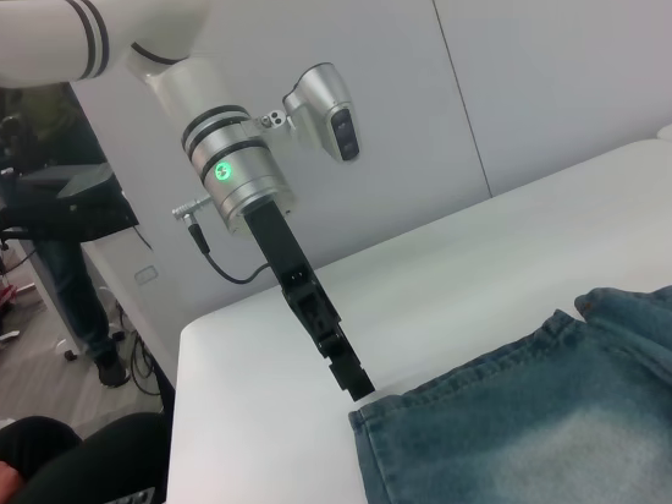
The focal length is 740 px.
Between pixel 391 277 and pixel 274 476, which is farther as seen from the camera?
pixel 391 277

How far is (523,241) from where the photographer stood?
28.57 inches

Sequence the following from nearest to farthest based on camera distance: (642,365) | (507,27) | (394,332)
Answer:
(642,365) < (394,332) < (507,27)

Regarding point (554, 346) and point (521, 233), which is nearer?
point (554, 346)

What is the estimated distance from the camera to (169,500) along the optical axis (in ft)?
1.74

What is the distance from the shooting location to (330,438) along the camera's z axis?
1.722 feet

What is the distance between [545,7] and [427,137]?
0.19 m

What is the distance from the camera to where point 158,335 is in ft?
5.66

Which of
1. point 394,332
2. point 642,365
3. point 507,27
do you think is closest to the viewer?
point 642,365

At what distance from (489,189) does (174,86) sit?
484 mm

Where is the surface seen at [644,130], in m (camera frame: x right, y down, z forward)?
(0.378, -0.149, 0.902)

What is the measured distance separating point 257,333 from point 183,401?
0.374 feet

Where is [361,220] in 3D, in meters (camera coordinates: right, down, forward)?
(0.030, -0.037, 0.880)

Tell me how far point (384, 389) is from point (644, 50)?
1.842 ft

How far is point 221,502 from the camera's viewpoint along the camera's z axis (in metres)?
0.50

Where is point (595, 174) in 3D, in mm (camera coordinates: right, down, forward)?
(291, -87, 826)

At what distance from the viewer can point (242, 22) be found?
2.563 ft

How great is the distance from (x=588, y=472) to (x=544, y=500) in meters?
0.03

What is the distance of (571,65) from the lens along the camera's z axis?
858mm

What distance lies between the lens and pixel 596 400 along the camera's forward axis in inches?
17.94

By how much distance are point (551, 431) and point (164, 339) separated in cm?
139.1

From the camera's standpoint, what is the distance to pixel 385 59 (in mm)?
819

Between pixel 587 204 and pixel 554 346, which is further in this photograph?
pixel 587 204
